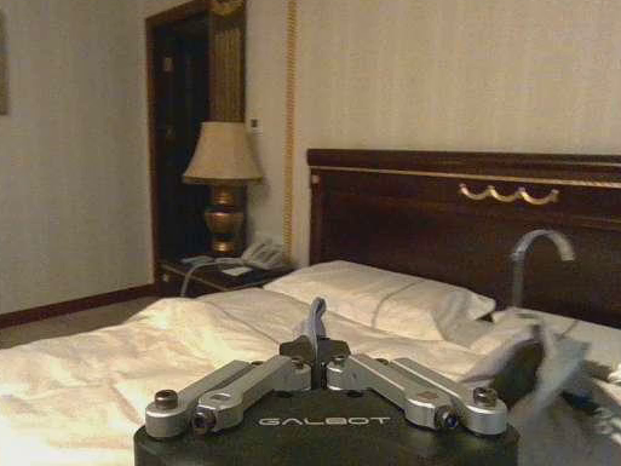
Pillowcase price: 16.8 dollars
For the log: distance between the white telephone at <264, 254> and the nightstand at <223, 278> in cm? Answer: Approx. 30 centimetres
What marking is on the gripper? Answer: The word GALBOT
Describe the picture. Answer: A robot gripper is in front of a bed with rumpled white bedding and a dark wooden headboard, with a lamp and a telephone beside it.
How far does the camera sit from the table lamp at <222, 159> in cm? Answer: Approx. 248 centimetres
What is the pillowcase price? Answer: 16.8 dollars
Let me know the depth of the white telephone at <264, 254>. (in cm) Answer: Approx. 246 centimetres
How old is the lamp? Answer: I can't tell the lamp's age from the photo.
